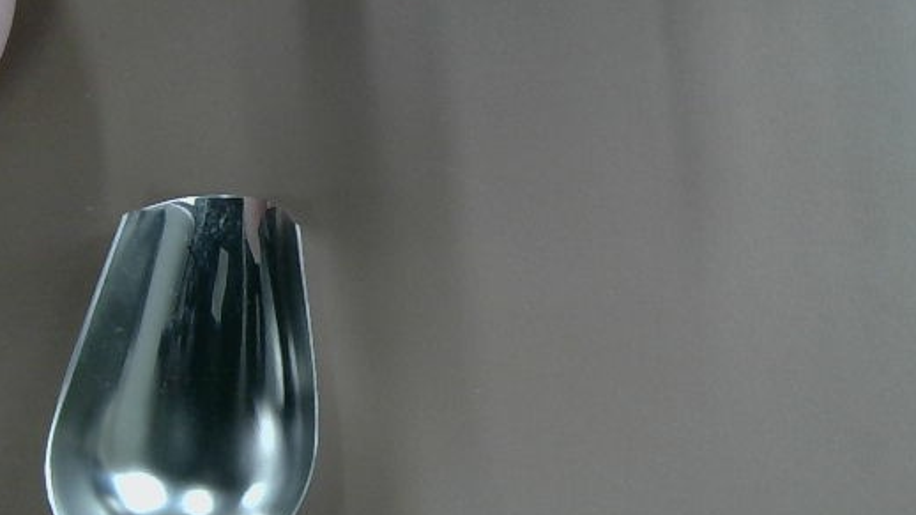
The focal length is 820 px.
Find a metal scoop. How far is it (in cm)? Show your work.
Location: (183, 439)
Opposite edges: (59, 406), (309, 476)
Apparent size = sqrt((309 - 59)**2 + (476 - 406)**2) = 260 px
Real size ~ 9.3 cm
Distance from the camera = focal length * real size / apparent size = 820 * 9.3 / 260 = 29.3 cm
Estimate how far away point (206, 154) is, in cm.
33.5
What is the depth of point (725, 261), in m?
0.334
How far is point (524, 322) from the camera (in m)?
0.333
